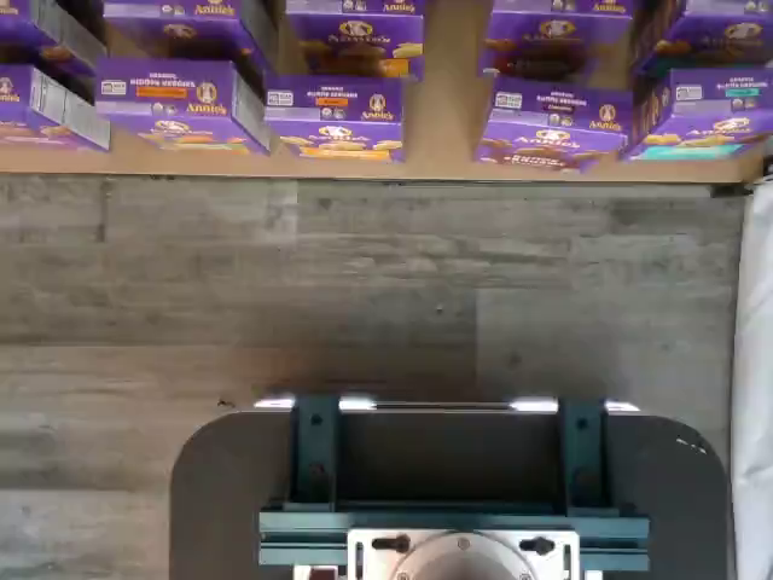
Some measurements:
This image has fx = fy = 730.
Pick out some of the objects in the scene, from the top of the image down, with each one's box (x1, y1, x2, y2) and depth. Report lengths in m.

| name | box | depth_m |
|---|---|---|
| purple snack box | [286, 0, 425, 79] | 0.782 |
| purple snack box | [481, 0, 637, 80] | 0.792 |
| purple snack box | [632, 0, 773, 77] | 0.775 |
| purple snack box | [104, 0, 278, 77] | 0.753 |
| purple snack box | [97, 59, 271, 153] | 0.731 |
| purple snack box | [0, 65, 110, 151] | 0.754 |
| purple snack box | [626, 68, 773, 161] | 0.727 |
| purple snack box | [266, 76, 403, 162] | 0.728 |
| purple snack box | [477, 77, 633, 172] | 0.726 |

